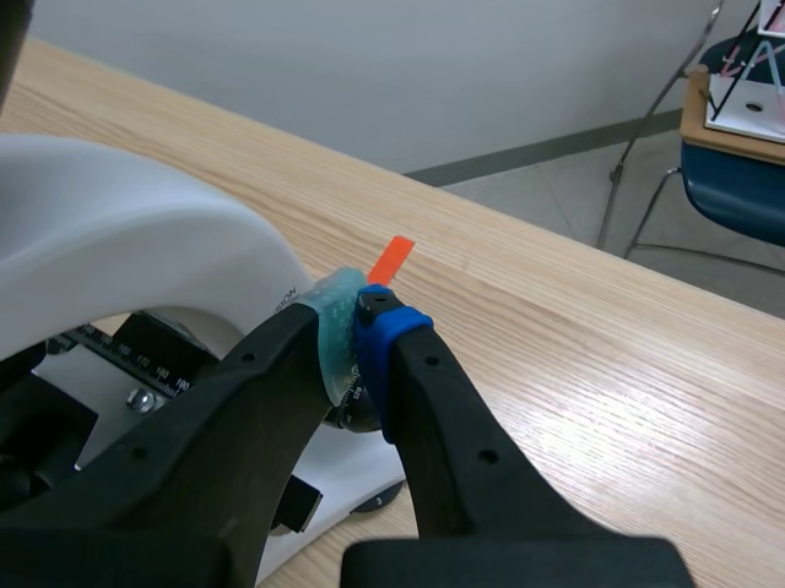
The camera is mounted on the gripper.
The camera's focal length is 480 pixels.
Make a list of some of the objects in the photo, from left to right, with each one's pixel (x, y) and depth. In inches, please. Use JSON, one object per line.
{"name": "brown wooden board", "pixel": [693, 130], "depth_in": 34.2}
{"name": "blue chair", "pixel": [713, 59], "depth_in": 37.3}
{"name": "blue chair", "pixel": [746, 196], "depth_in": 32.1}

